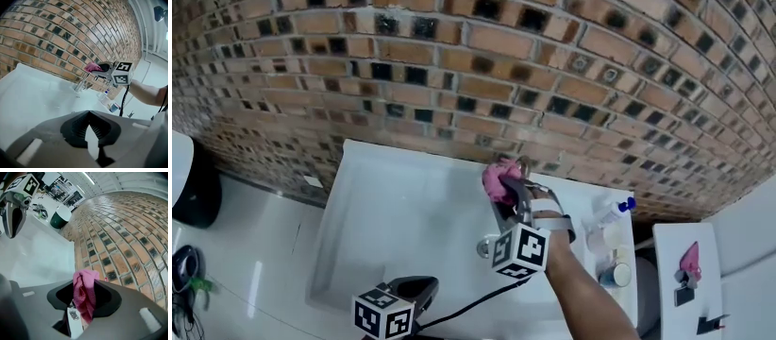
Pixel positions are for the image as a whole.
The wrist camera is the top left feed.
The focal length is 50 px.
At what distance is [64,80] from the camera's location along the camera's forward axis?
0.409m

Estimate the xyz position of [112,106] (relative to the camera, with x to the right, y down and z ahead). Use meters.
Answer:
(0.316, 0.247, 0.470)

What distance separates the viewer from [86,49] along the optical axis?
0.345m

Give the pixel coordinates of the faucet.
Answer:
(80, 85)

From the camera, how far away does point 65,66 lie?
1.188ft

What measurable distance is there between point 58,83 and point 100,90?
583 millimetres

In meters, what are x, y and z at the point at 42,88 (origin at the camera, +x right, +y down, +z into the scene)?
(-0.265, 0.029, 0.269)

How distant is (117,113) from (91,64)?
0.739 m

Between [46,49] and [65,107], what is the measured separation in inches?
15.84

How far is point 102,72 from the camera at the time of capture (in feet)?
0.726

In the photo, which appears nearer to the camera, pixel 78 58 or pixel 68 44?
pixel 68 44

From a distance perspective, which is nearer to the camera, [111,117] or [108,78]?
[111,117]

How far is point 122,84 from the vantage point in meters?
0.159

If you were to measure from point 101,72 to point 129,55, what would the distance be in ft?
2.997

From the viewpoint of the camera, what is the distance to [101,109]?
473 mm

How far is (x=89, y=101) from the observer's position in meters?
0.482

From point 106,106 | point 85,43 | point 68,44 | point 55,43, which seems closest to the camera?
point 55,43

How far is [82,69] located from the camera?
0.435 m
